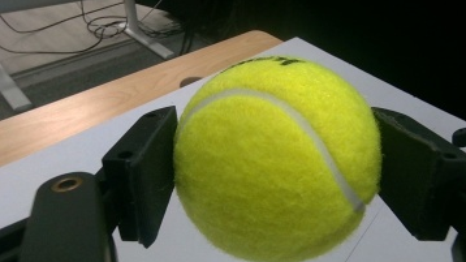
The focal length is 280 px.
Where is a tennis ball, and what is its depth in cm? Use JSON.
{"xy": [277, 157], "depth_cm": 7.8}
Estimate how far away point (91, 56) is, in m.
1.63
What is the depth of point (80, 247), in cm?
5.5
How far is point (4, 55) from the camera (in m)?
1.51
